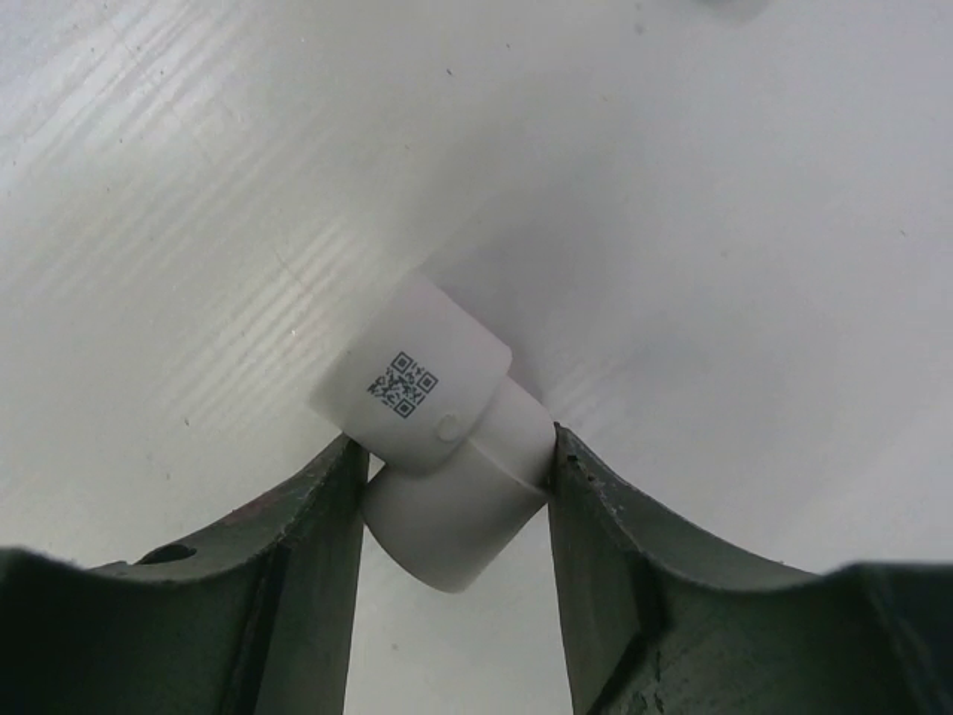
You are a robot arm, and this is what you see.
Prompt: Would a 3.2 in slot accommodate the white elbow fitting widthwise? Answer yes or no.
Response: Yes

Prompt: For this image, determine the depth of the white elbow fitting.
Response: 4.5 in

